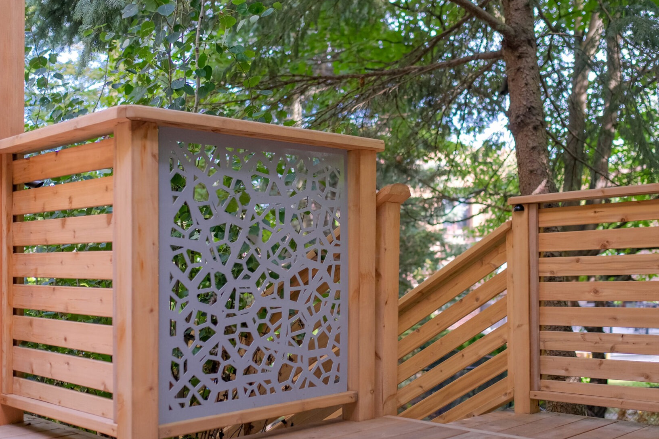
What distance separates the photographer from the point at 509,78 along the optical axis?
5.16 m

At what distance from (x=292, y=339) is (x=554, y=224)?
143 cm

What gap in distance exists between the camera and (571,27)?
7787 millimetres

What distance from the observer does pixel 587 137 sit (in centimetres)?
604

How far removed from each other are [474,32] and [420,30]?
3.88 feet

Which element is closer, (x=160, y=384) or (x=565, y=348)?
(x=160, y=384)

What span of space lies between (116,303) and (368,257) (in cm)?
120

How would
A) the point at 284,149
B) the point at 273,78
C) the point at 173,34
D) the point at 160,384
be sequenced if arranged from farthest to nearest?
the point at 273,78, the point at 173,34, the point at 284,149, the point at 160,384

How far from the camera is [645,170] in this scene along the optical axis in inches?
204

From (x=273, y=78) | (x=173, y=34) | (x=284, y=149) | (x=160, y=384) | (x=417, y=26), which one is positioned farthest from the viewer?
(x=417, y=26)

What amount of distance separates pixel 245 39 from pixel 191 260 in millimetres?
3548

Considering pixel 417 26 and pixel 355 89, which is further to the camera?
pixel 417 26

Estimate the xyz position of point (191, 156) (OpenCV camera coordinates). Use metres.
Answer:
(-0.52, -0.24, 2.51)

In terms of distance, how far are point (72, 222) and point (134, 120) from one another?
569mm

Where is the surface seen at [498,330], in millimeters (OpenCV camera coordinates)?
(877, 578, 3412)

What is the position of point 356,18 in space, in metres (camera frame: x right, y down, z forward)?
(0.26, -1.93, 6.40)

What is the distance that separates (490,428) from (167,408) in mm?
1464

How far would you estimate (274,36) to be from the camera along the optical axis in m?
6.05

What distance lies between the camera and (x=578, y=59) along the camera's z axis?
206 inches

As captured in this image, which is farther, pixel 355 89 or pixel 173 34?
pixel 355 89

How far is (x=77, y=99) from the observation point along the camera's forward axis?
13.3 ft

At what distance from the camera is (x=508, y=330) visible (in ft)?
11.2

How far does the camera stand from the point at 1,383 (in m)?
2.91
